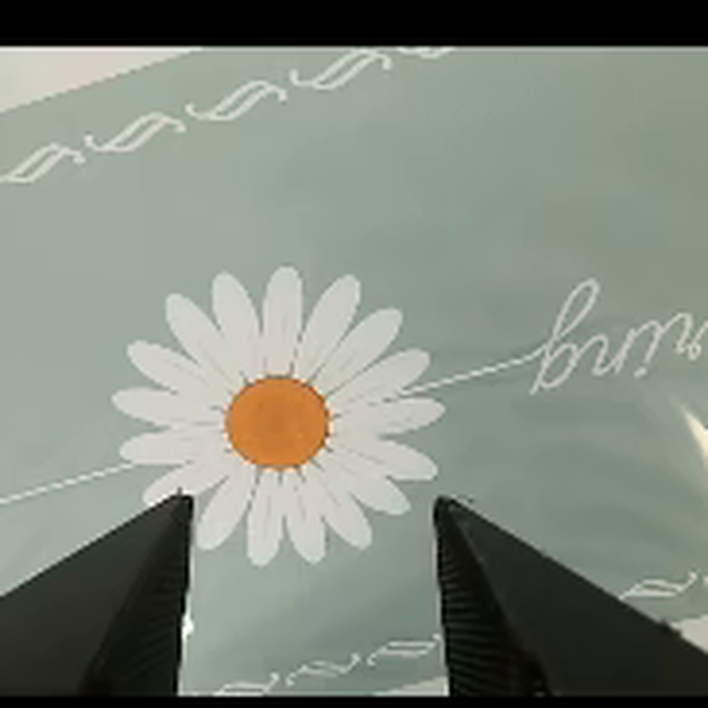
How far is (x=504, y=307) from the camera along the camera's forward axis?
1.087 ft

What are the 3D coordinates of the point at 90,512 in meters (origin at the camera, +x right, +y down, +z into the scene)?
(-0.101, 0.061, 0.353)

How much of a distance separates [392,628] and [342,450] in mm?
84

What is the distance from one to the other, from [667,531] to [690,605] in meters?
0.038

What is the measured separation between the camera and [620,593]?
37.6 centimetres

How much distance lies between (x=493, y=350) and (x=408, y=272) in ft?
0.140

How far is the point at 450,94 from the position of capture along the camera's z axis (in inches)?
12.03

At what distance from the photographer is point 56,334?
1.076ft

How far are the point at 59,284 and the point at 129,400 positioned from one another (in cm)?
4.9

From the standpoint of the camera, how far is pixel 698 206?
12.68 inches

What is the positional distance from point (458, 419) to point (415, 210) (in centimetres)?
8.0

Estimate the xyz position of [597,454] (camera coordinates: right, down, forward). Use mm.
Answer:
(92, 38, 353)

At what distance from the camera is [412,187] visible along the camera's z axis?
0.315m

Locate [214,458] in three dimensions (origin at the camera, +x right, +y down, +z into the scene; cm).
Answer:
(-5.2, 3.9, 34.7)

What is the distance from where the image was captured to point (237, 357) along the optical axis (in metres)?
0.333

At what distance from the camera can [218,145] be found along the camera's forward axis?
1.010 feet

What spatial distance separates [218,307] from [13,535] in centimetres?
12.5

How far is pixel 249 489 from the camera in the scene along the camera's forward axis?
0.352 m
